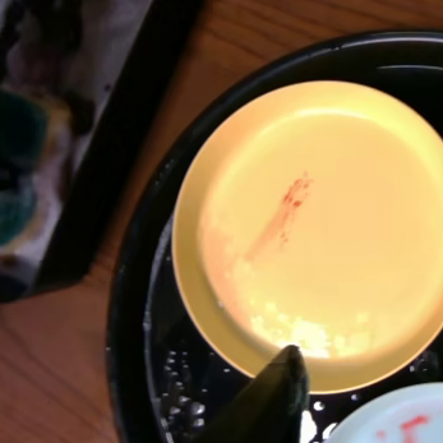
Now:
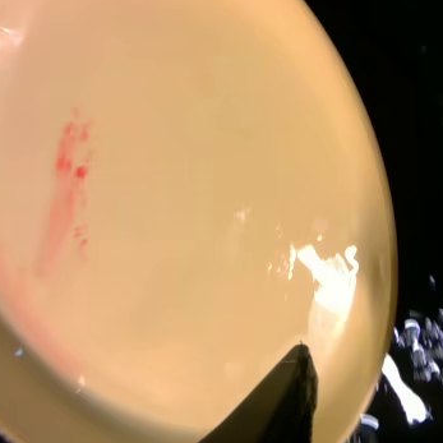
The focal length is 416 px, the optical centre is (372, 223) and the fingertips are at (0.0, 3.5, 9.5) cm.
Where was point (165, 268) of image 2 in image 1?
[335, 264]
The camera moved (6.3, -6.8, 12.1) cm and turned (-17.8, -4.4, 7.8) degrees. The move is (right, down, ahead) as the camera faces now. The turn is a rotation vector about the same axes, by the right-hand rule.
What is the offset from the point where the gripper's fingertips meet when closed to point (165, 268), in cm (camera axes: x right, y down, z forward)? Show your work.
Same point in image 1: (335, 264)
Lens distortion: small
Corrected for the turn = (335, 264) rotated by (17.8, 4.4, -7.8) degrees = (364, 136)
Shift in x = 364 - 165 = 199 px
Pixels from centre = 364 - 372 = -8 px
Depth = (focal length * move right - pixels from centre * move ahead) / shift = (416 * 6.3 - (-8) * 12.1) / 199 = (2620.8 - (-96.8)) / 199 = 2717.6 / 199 = 13.7 cm
Right of the camera = (x - centre x) * depth / focal length = (165 - 372) * 13.7 / 416 = -6.8 cm
Down from the camera = (y - centre y) * depth / focal length = (268 - 223) * 13.7 / 416 = 1.5 cm
Offset = (right, down, depth) - fingertips = (-6.8, 1.5, 13.7) - (0.0, 3.5, 9.5) = (-6.8, -2.0, 4.2) cm
Would closing now pinch that exact spot? no
